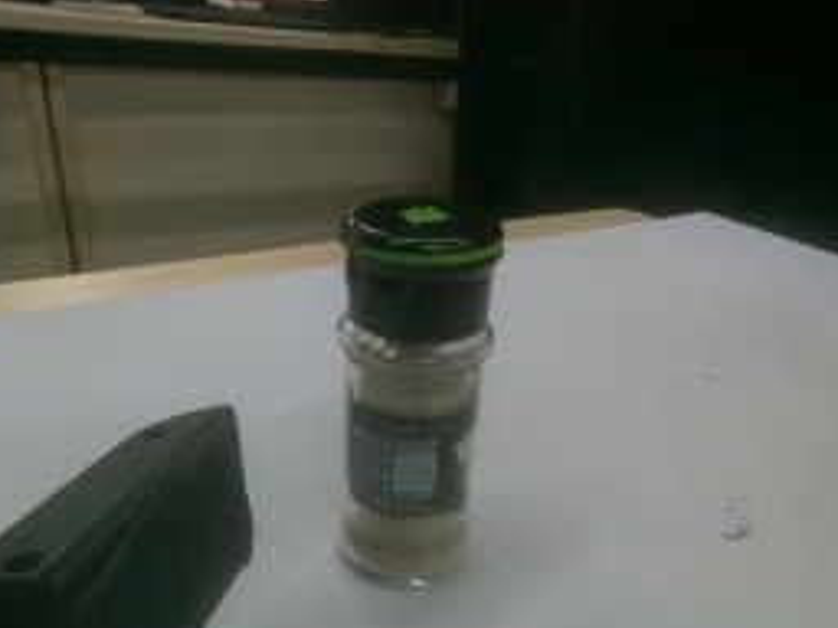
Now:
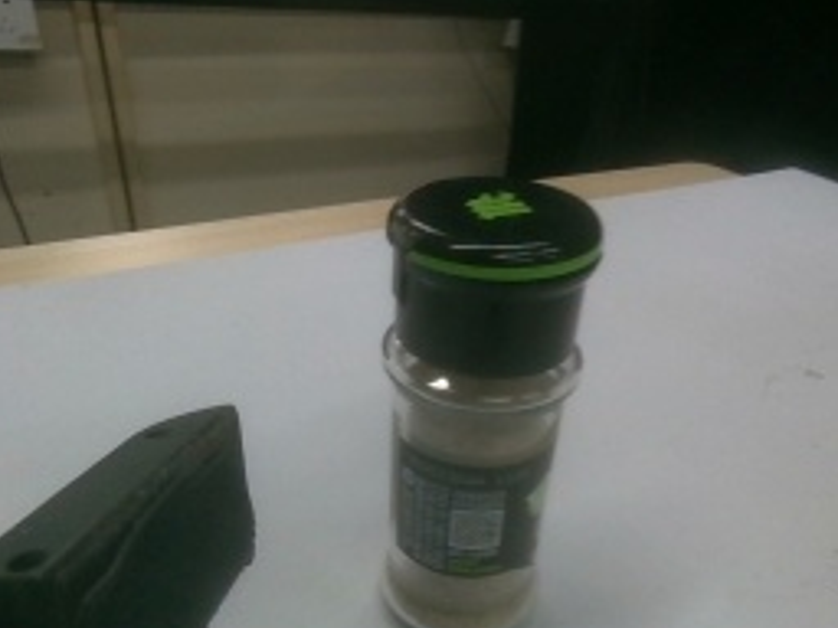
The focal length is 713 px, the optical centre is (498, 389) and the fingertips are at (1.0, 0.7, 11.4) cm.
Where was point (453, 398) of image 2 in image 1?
[394, 361]
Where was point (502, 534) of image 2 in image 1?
[436, 478]
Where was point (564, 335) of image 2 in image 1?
[479, 310]
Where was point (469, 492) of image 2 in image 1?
[408, 440]
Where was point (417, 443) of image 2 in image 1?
[366, 401]
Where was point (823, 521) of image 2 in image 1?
[712, 488]
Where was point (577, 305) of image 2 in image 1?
[488, 288]
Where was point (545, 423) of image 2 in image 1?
[468, 382]
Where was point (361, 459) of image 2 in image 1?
[320, 446]
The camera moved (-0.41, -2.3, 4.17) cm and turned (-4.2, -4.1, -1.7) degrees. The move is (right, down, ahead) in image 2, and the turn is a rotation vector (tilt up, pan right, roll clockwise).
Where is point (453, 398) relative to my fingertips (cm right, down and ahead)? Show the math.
Same point in image 1: (394, 361)
Lens distortion: small
Without the rotation = (394, 361) rotated by (4.2, 4.1, 1.7) degrees = (447, 306)
Parallax in y = 306 − 398 = -92 px
Pixels from centre = 306 − 389 = -83 px
Depth = (focal length × move down − pixels from centre × move ahead) / parallax = (713 × (-2.3) − (-83) × 4.17) / (-92) = (-1639.9 − (-346.11)) / (-92) = -1293.79 / (-92) = 14.1 cm
Right of the camera = (x − centre x) × depth / focal length = (453 − 498) × 14.1 / 713 = -0.9 cm
Down from the camera = (y − centre y) × depth / focal length = (398 − 389) × 14.1 / 713 = 0.2 cm
From the fingertips = (right, down, depth) − fingertips = (-0.9, 0.2, 14.1) − (1.0, 0.7, 11.4) = (-1.9, -0.5, 2.7) cm
Would the fingertips close on that exact spot? no
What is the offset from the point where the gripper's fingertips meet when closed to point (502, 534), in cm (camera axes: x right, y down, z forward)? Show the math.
Same point in image 1: (436, 478)
Lens distortion: small
Without the rotation = (436, 478) rotated by (4.2, 4.1, 1.7) degrees = (486, 424)
Parallax in y = 424 − 534 = -110 px
Pixels from centre = 424 − 389 = 35 px
Depth = (focal length × move down − pixels from centre × move ahead) / parallax = (713 × (-2.3) − 35 × 4.17) / (-110) = (-1639.9 − 145.95) / (-110) = -1785.85 / (-110) = 16.2 cm
Right of the camera = (x − centre x) × depth / focal length = (502 − 498) × 16.2 / 713 = 0.1 cm
Down from the camera = (y − centre y) × depth / focal length = (534 − 389) × 16.2 / 713 = 3.3 cm
From the fingertips = (right, down, depth) − fingertips = (0.1, 3.3, 16.2) − (1.0, 0.7, 11.4) = (-0.9, 2.6, 4.8) cm
Would the fingertips close on that exact spot? no
